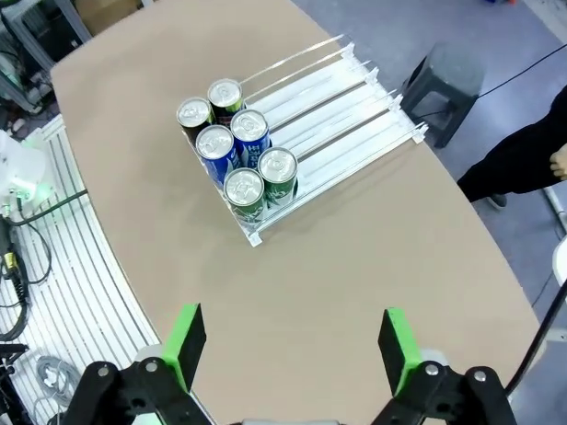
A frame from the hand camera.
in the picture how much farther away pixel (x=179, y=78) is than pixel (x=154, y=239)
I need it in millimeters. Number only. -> 83
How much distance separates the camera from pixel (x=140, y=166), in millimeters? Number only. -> 581
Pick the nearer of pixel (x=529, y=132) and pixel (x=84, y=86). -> pixel (x=84, y=86)
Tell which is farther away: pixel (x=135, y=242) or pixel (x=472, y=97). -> pixel (x=472, y=97)
